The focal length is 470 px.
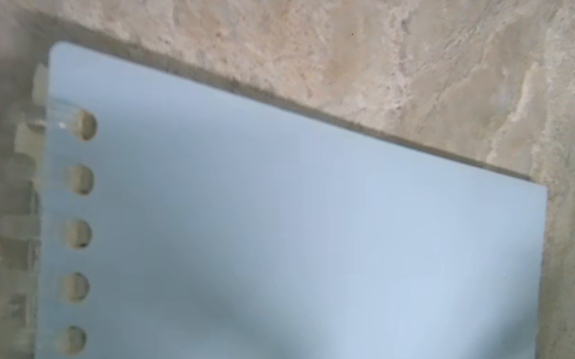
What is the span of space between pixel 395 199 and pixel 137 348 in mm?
86

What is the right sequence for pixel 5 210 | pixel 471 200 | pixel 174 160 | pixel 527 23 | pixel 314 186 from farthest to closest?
pixel 527 23 > pixel 471 200 > pixel 314 186 > pixel 174 160 > pixel 5 210

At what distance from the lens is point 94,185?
3.64 inches

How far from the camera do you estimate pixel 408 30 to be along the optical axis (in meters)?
0.156

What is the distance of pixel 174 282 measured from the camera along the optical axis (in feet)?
0.330

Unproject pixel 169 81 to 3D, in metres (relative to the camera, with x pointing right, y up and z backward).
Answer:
(-0.026, 0.019, -0.105)

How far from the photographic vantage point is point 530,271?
18.7 centimetres

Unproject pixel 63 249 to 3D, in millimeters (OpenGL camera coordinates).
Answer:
(-45, -13, -87)

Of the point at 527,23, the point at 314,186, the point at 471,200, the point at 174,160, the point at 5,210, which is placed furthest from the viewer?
the point at 527,23

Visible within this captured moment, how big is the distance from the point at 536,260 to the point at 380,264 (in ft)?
0.278

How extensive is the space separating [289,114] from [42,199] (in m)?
0.063

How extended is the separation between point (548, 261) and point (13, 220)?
0.192m

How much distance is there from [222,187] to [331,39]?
5.1 centimetres

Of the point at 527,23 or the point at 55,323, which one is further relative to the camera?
the point at 527,23

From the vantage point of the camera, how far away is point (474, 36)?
17.6 centimetres

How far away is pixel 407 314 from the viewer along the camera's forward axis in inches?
5.67

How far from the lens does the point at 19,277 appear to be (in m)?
0.083

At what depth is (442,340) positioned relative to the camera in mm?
153

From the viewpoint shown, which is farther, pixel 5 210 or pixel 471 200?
pixel 471 200

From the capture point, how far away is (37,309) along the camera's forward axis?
0.274ft

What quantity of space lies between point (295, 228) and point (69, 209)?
0.057 m

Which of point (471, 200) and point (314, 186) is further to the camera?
point (471, 200)

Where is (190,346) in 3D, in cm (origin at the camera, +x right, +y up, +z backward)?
(-2.3, -3.6, -10.1)
